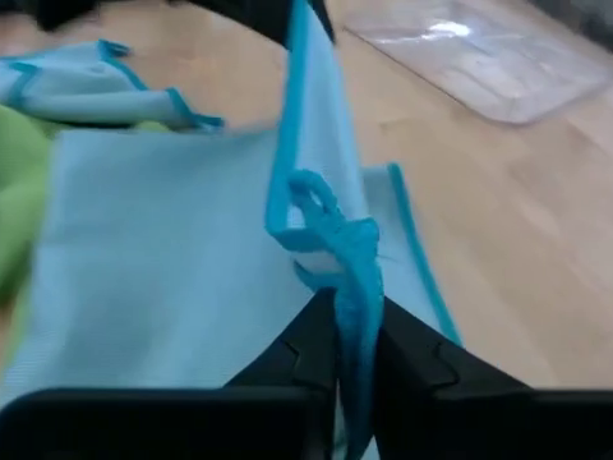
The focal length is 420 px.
Query: Taking depth into account, what's the distance between the spot at pixel 492,222 and the spot at pixel 26,37, in millimetres? No need to be exact.
Result: 457 millimetres
Query: which is deeper the spot at pixel 478,261 or the spot at pixel 326,302
Result: The spot at pixel 478,261
Query: How much distance separates the camera from the spot at pixel 56,40, in millimetres? No need to be exact.
Result: 399 millimetres
Query: How much more distant than the spot at pixel 220,375 is the spot at pixel 492,222, in millimetres? No need to be exact.
Result: 65 millimetres
Query: Tell me the distance from the viewpoint to the spot at pixel 26,37. (in millimetres) No need to be exact.
Result: 403 millimetres
Query: What's the camera's distance to the spot at pixel 579,21, in millimetres? No need to be exact.
Result: 404 millimetres
Query: Taking depth into account, what's the distance between the spot at pixel 478,261 and the spot at pixel 326,302, in millimetres? No need to be exact.
Result: 160 millimetres
